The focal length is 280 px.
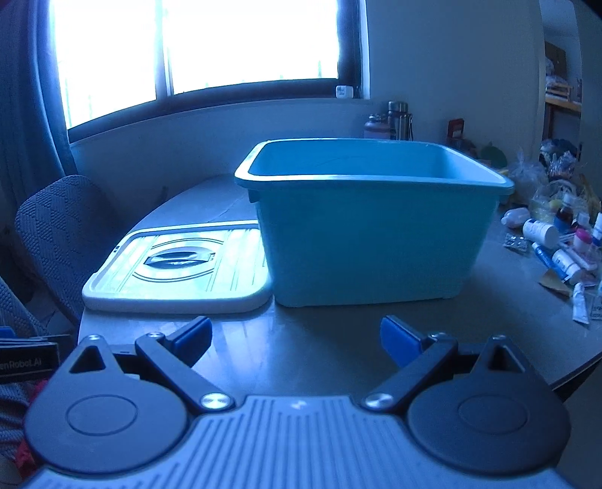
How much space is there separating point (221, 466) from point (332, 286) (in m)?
0.303

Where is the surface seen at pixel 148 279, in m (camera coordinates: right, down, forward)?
(-0.237, 0.042, 0.395)

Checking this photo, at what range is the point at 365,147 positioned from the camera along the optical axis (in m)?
0.431

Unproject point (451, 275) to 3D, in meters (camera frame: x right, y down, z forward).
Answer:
(0.197, 0.030, 0.325)

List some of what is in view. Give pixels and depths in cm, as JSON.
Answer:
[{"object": "teal plastic bin", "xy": [368, 222], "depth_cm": 27.5}]

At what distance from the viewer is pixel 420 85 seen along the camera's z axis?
76.3 centimetres

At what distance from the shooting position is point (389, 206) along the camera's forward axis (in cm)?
26.2

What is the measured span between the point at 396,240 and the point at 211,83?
1.008m

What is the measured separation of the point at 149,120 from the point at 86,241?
1.546ft

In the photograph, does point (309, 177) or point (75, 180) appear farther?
point (75, 180)

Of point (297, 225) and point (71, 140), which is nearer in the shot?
point (297, 225)

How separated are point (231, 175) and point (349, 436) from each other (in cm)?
93.6

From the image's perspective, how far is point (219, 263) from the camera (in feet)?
1.402

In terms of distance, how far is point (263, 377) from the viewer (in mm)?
269

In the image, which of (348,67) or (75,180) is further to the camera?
(348,67)

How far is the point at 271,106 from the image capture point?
81.9cm

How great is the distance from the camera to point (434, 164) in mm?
430

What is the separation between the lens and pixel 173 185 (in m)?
0.940
